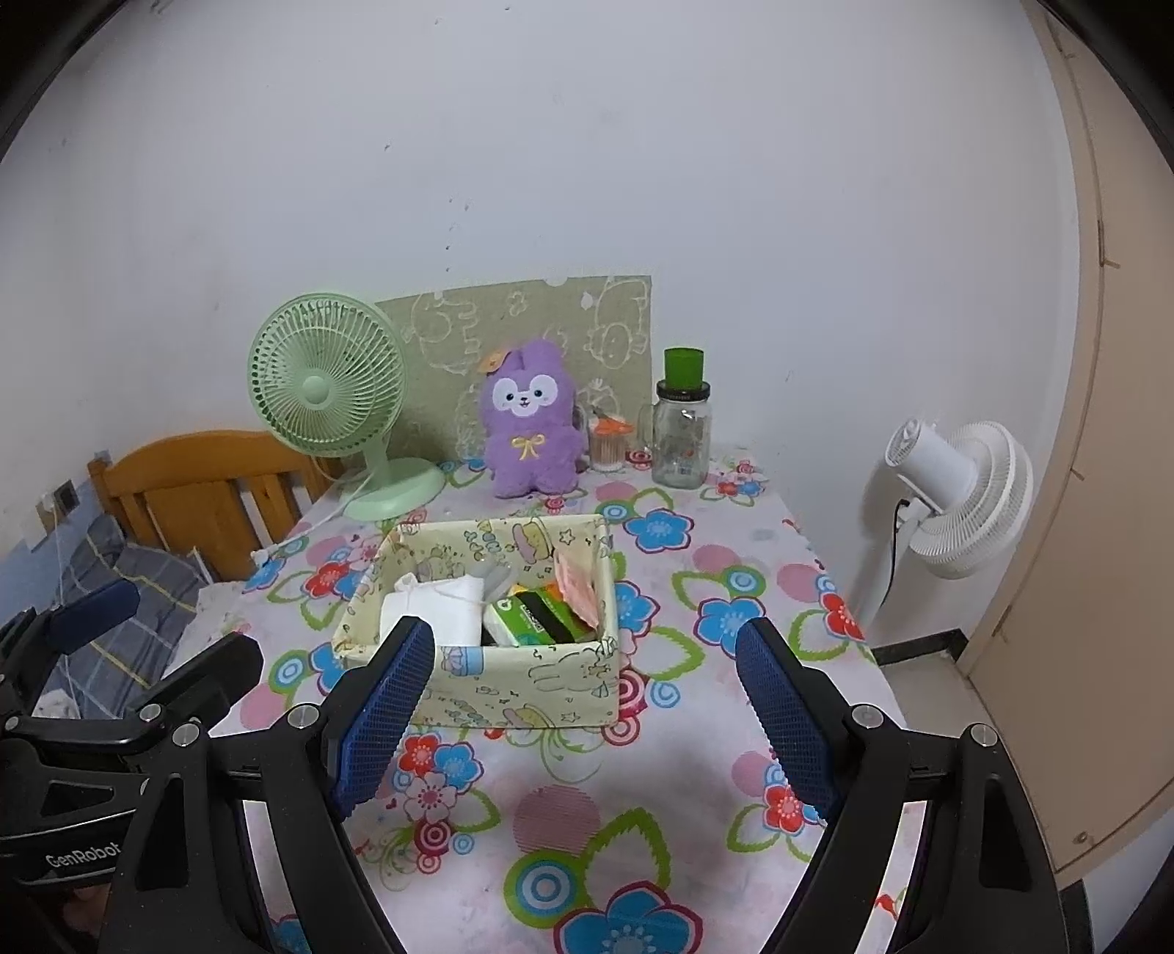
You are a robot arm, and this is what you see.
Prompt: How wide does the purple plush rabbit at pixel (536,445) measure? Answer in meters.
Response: Approximately 0.126 m.

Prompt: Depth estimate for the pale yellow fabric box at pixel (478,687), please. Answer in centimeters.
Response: I'd estimate 27.4 cm.

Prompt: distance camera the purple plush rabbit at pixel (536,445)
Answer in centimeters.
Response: That's 59.8 cm.

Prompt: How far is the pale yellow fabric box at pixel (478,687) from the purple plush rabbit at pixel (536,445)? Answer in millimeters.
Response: I'd say 379 mm.

